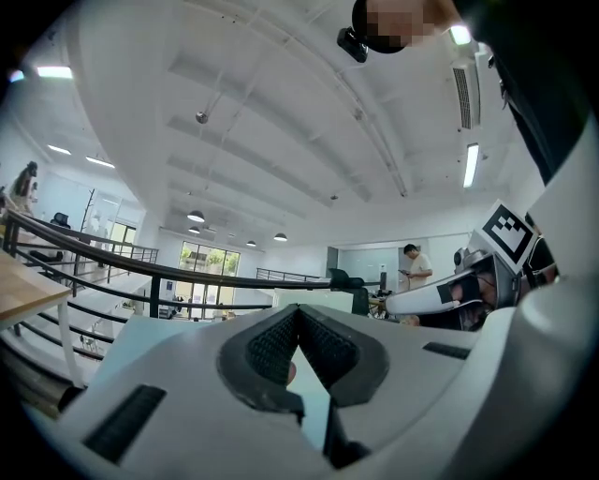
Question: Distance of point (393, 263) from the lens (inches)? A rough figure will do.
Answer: The z-distance from the camera to point (393, 263) is 184 in.

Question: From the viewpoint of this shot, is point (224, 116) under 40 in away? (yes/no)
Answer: No.

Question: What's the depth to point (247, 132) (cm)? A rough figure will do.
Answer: Relative to the camera, point (247, 132) sits at a depth of 254 cm.

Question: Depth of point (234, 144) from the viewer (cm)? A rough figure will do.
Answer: Point (234, 144) appears at a camera distance of 288 cm.

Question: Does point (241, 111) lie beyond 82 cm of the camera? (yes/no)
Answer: Yes.

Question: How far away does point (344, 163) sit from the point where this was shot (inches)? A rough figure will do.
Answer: Relative to the camera, point (344, 163) sits at a depth of 123 in.

